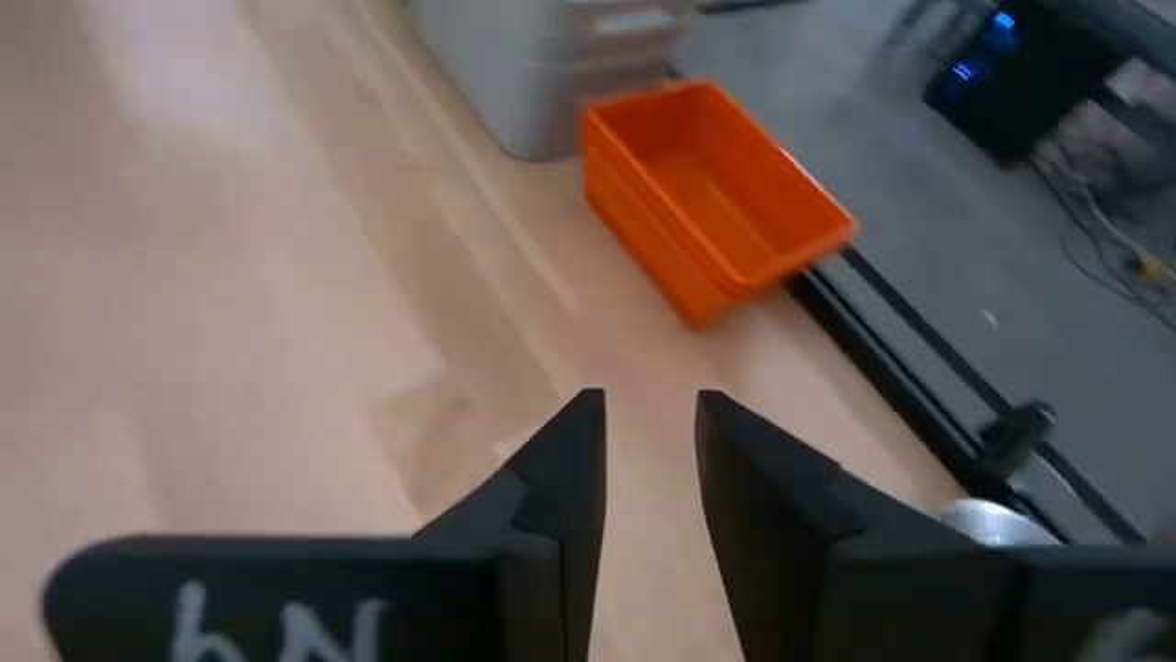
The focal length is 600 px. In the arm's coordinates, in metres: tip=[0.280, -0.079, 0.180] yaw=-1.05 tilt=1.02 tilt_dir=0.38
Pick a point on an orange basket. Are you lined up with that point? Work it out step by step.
Orange basket: pixel (704, 195)
Spot straight below the gripper: (510, 631)
Offset right in the picture ~ 0.125 m
Offset up in the picture ~ 0.313 m
Picture right, in the arm's axes = (cos(yaw), sin(yaw)) = (cos(-1.05), sin(-1.05)) = (0.498, -0.867)
Picture up, in the arm's axes = (-sin(yaw), cos(yaw)) = (0.867, 0.498)
Move = offset right * picture right + offset up * picture up = 0.125 * (0.498, -0.867) + 0.313 * (0.867, 0.498) = (0.334, 0.047) m
New position = tip + move = (0.280, -0.079) + (0.334, 0.047) = (0.614, -0.032) m
Length of the move = sqrt(0.334**2 + 0.047**2) = 0.337 m
Lined up (within 0.02 m)? 0.337 >= 0.02, so no
